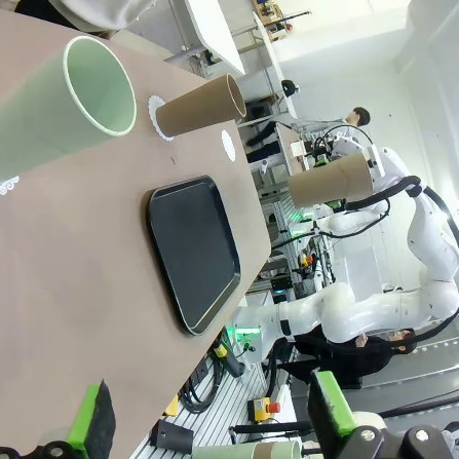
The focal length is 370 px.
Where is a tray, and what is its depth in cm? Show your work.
Location: (187, 220)
Edge pixels: (176, 184), (215, 314)
Apparent span = √((215 − 176)² + (314 − 184)²) = 136 px
Actual span ≈ 26.3 cm
Depth = focal length × actual span / apparent span = 370 × 26.3 / 136 = 71.6 cm
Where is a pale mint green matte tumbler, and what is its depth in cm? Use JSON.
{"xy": [75, 105], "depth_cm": 22.9}
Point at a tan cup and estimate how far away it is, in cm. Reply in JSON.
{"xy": [215, 103], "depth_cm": 61.9}
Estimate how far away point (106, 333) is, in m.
0.44
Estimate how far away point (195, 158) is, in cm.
81.1
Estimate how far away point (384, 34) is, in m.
3.16
